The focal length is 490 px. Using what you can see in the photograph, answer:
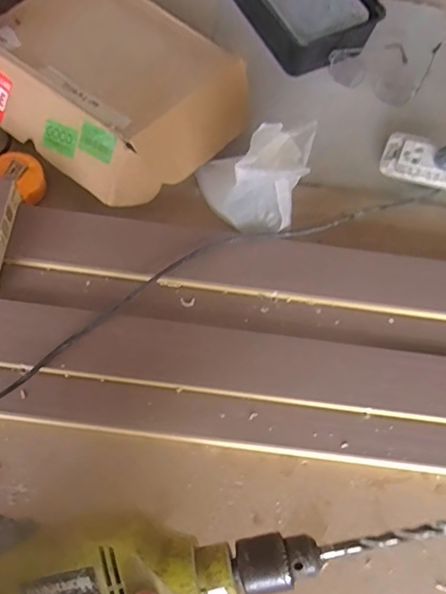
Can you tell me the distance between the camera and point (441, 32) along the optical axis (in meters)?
0.838

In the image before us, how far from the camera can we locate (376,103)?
2.482ft

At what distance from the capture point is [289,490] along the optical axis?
0.474m

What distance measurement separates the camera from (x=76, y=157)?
592mm

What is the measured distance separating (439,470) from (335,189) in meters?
0.372

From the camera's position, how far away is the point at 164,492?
45.8 cm

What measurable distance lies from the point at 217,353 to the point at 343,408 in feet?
0.469

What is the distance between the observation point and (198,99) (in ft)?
1.959

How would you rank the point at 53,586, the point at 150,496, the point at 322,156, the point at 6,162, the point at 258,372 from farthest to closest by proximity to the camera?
the point at 322,156 → the point at 6,162 → the point at 258,372 → the point at 150,496 → the point at 53,586

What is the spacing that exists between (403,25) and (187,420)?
2.296 ft

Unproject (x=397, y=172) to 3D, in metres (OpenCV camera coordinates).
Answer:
(0.225, -0.156, 0.689)

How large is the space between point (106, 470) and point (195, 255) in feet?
0.822

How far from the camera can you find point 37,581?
0.985 ft

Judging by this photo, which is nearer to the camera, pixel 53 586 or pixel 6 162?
pixel 53 586

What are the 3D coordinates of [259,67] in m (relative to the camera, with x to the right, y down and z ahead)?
(0.048, -0.327, 0.781)

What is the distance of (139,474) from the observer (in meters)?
0.462

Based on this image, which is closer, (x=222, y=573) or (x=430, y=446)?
(x=222, y=573)

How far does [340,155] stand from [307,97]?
0.380 ft

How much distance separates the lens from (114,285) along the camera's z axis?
1.753 ft

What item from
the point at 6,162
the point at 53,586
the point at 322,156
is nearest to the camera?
the point at 53,586

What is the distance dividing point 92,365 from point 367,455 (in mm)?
296

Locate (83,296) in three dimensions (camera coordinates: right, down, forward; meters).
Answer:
(-0.154, 0.002, 0.529)

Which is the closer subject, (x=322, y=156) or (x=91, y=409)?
(x=91, y=409)
